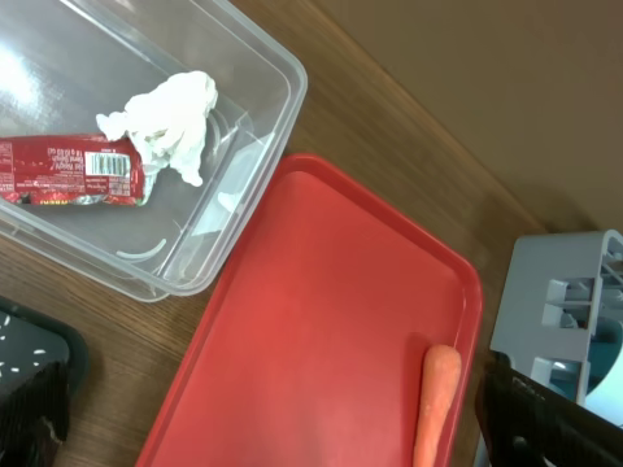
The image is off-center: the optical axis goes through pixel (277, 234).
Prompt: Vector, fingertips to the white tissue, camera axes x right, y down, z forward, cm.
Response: [-8.3, -11.7, 21.3]

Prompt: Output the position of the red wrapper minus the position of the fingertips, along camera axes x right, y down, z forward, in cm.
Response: [-13.7, -7.9, 19.7]

